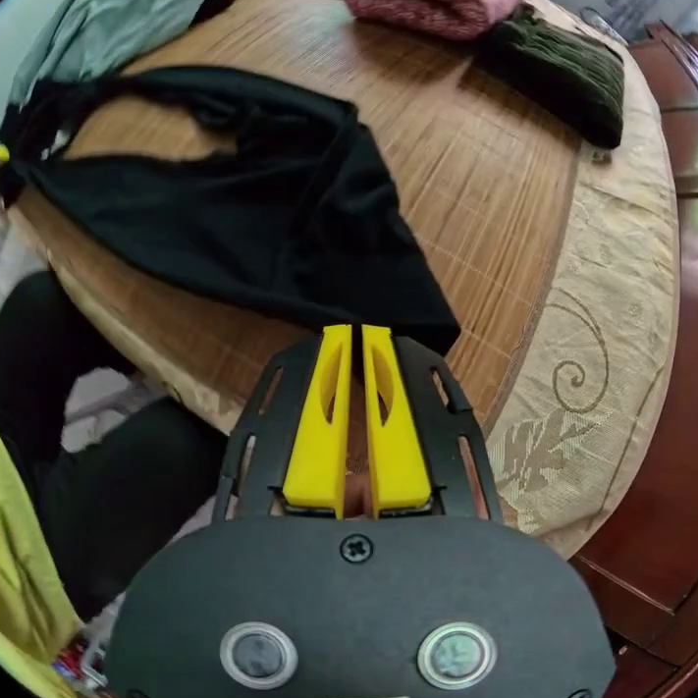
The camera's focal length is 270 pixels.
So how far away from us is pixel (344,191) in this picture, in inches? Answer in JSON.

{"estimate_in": 9.6}

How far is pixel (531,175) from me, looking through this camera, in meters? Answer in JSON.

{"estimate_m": 0.286}

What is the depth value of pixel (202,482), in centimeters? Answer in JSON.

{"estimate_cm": 28.5}

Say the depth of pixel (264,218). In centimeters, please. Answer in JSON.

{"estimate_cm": 27.5}

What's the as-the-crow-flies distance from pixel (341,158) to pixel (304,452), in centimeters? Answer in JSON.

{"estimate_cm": 28.6}

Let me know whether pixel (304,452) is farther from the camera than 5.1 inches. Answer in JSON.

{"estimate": false}

